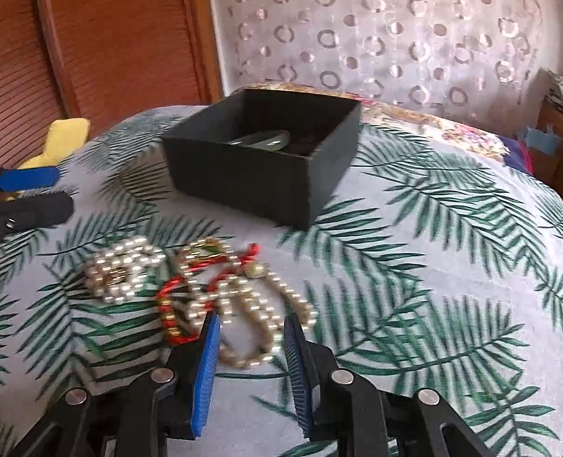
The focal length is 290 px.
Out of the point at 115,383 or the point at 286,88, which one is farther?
the point at 286,88

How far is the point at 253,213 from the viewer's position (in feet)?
0.68

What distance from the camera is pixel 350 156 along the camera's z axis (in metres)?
0.24

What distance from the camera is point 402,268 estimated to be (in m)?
0.17

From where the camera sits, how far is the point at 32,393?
0.333 ft

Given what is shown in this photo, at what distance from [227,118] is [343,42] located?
1903 millimetres

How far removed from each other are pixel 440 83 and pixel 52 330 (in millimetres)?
2170

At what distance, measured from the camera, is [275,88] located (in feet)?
4.36

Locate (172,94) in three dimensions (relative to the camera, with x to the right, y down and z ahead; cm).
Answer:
(-46.9, -61.4, 112.4)

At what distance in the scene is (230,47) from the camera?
77.58 inches

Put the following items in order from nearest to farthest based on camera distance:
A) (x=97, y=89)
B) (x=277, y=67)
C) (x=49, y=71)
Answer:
(x=49, y=71)
(x=97, y=89)
(x=277, y=67)

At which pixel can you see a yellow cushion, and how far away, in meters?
(60,142), 0.500 meters

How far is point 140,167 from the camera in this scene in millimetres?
286

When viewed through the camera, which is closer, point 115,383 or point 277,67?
point 115,383

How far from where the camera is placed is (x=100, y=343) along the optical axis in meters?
0.13

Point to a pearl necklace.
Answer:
(263,310)

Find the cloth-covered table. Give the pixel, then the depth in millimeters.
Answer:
(440,263), 168 millimeters

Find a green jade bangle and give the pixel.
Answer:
(260, 139)

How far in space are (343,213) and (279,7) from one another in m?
2.14

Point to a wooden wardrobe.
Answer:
(67,30)

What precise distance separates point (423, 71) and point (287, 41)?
99.0 cm

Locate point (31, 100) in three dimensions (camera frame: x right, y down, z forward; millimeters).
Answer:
(-748, -424, 562)

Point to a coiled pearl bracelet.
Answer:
(123, 272)
